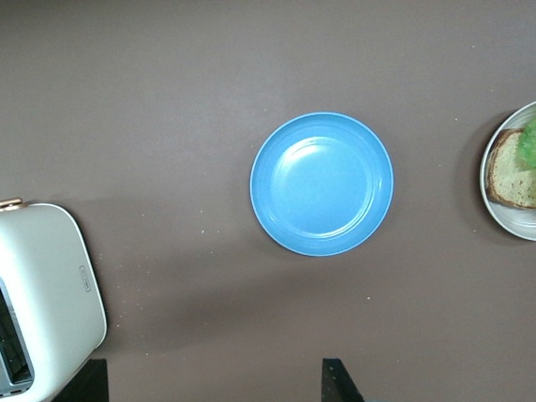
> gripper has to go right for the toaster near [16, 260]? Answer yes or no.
No
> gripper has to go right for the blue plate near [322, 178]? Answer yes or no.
Yes
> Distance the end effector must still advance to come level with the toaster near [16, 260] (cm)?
About 22.0 cm
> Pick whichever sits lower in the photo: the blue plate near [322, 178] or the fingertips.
The fingertips
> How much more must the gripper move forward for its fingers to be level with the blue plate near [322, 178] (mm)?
About 360 mm
